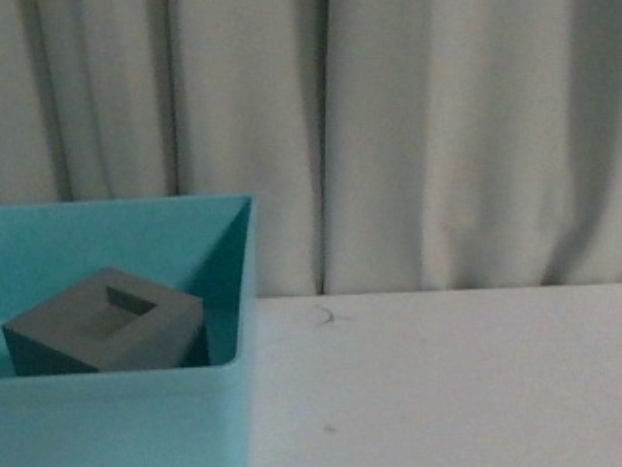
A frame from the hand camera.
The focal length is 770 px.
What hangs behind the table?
A pale grey curtain hangs behind the table.

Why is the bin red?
The bin isn't red; it is teal blue.

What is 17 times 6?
17 times 6 is 102.

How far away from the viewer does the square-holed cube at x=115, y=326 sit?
Roughly 483 millimetres.

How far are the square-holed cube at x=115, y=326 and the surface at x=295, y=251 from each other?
Roughly 194 millimetres.

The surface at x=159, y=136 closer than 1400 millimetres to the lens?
Yes.

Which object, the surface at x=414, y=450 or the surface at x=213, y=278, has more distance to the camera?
The surface at x=213, y=278.

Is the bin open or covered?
Open at the top

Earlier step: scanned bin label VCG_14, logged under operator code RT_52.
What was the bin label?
VCG_14

